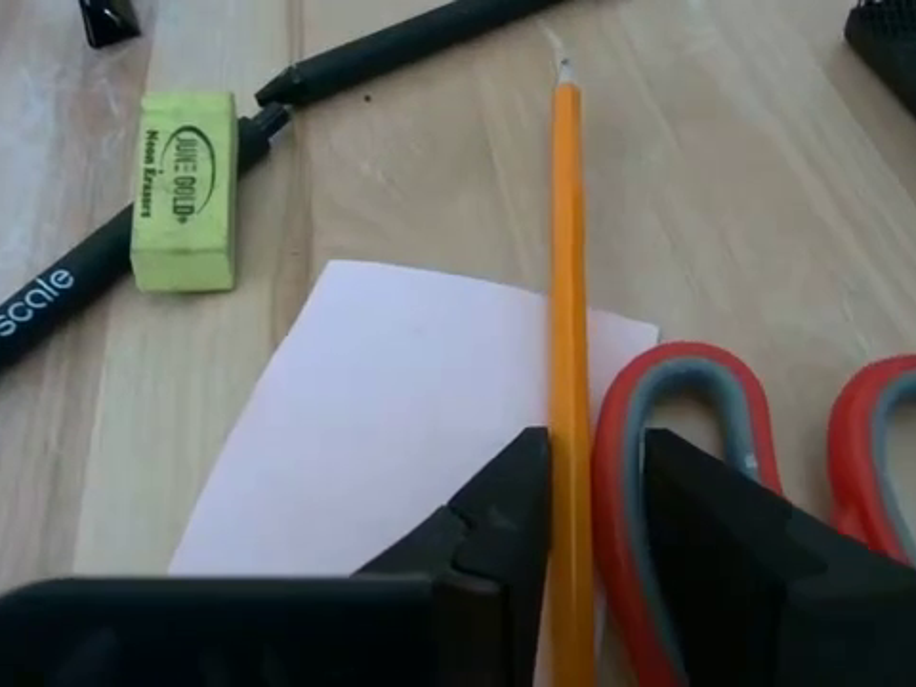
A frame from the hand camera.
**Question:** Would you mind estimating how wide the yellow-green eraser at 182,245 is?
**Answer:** around 20mm

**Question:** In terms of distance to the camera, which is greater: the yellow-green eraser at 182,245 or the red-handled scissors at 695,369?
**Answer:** the yellow-green eraser

